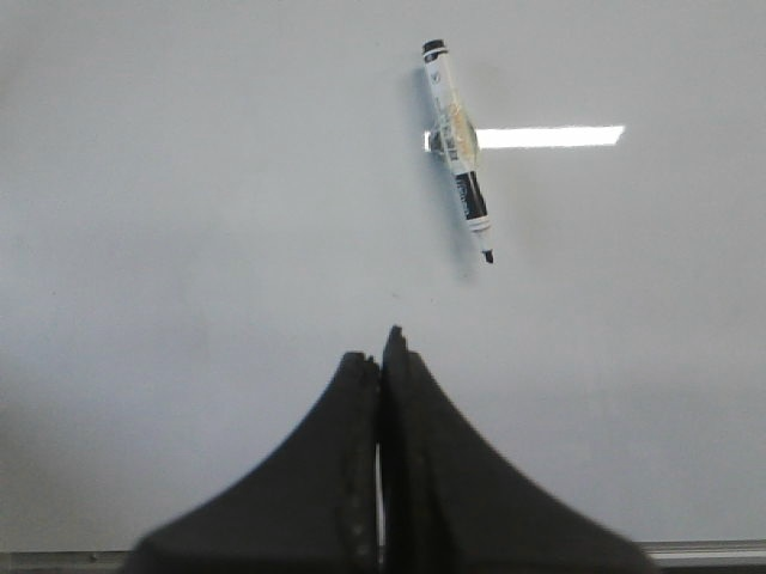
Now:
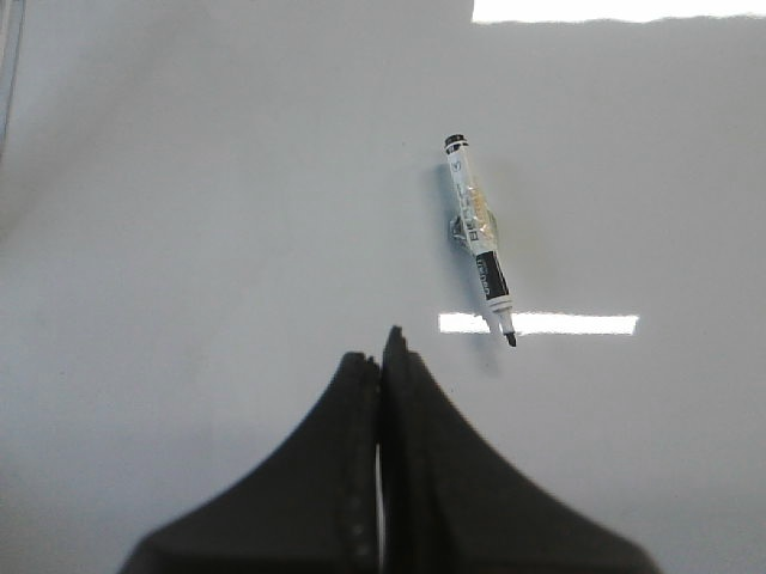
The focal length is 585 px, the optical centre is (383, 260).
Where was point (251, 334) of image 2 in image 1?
[235, 253]
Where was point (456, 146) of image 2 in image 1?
[435, 54]
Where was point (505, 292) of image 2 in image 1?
[484, 213]
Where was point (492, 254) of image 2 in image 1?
[472, 174]
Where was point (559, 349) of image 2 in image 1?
[534, 261]
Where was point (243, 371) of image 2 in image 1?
[231, 289]
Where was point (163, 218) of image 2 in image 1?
[129, 135]
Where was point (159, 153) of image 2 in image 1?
[114, 60]
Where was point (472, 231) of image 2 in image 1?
[451, 150]
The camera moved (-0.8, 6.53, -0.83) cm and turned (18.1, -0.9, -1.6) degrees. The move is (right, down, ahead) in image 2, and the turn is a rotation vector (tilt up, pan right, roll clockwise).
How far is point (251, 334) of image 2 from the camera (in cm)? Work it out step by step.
In image 1: (235, 253)
Lens distortion: small
Corrected for the turn = (235, 253) rotated by (-18.1, 0.9, 1.6) degrees = (236, 439)
Shift in y = 439 - 334 = 105 px
Pixels from centre = 439 - 260 = 179 px
Depth = (focal length * move down - pixels from centre * move ahead) / shift = (585 * 6.53 - 179 * (-0.83)) / 105 = (3820.05 - (-148.57)) / 105 = 3968.62 / 105 = 37.8 cm
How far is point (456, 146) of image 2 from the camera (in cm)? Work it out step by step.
In image 1: (435, 54)
Lens distortion: small
Corrected for the turn = (435, 54) rotated by (-18.1, 0.9, 1.6) degrees = (444, 248)
Shift in y = 248 - 146 = 102 px
Pixels from centre = 248 - 260 = -12 px
Depth = (focal length * move down - pixels from centre * move ahead) / shift = (585 * 6.53 - (-12) * (-0.83)) / 102 = (3820.05 - 9.96) / 102 = 3810.09 / 102 = 37.4 cm
